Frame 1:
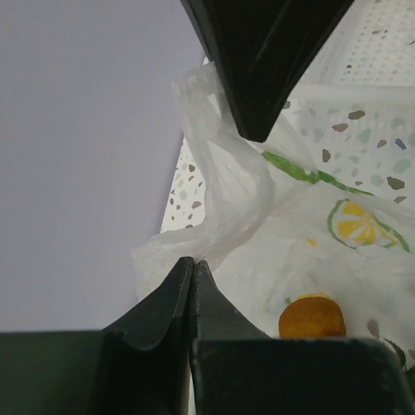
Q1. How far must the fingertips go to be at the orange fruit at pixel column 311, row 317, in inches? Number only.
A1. 9.2

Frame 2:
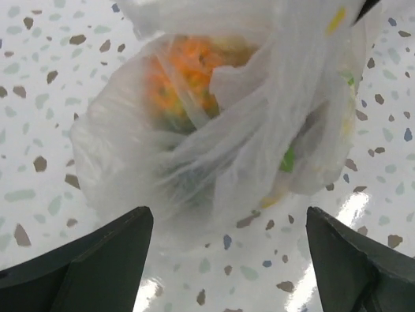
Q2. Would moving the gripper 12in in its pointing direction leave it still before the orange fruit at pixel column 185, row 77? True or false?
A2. False.

